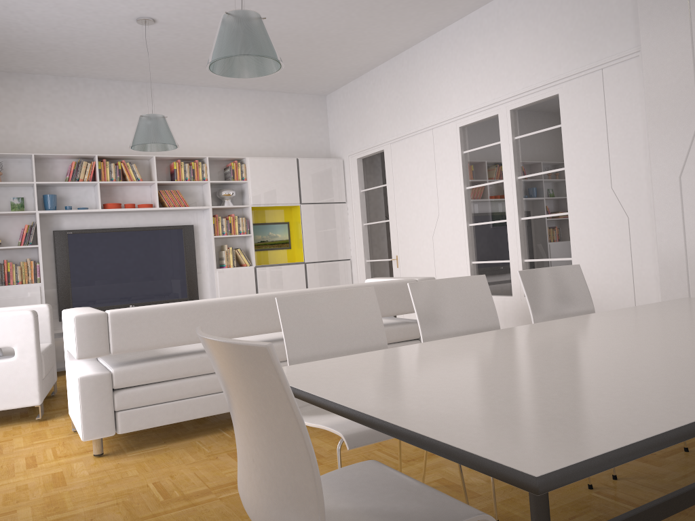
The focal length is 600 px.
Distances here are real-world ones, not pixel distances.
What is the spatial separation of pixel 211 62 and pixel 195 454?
89.5 inches

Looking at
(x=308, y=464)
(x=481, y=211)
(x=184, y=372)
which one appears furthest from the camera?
(x=481, y=211)

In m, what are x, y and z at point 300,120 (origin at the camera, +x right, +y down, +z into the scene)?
(-0.70, -1.88, 8.89)

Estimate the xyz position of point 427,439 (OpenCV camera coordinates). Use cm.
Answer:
(15, 36, 114)

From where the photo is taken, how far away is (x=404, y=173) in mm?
7504

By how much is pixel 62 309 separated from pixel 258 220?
2.73m

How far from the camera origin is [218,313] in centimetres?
386

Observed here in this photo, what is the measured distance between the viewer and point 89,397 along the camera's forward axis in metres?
3.46

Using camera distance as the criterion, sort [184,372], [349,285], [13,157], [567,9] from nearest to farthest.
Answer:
[184,372] → [349,285] → [567,9] → [13,157]

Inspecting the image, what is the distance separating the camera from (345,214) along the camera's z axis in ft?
28.7

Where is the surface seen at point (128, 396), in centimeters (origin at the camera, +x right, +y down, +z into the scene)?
(-130, 88, 357)

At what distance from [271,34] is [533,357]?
552cm

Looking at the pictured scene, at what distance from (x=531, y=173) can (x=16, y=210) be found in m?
5.68

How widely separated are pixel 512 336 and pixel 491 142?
4271mm

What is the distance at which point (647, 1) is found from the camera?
444 cm

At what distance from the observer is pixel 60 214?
23.4 feet

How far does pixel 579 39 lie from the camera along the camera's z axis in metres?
5.16

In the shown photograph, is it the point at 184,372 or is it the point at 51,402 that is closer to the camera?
the point at 184,372

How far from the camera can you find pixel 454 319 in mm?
2858

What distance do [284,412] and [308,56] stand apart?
667 cm

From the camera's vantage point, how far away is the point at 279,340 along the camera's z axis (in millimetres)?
4141

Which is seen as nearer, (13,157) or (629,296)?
(629,296)
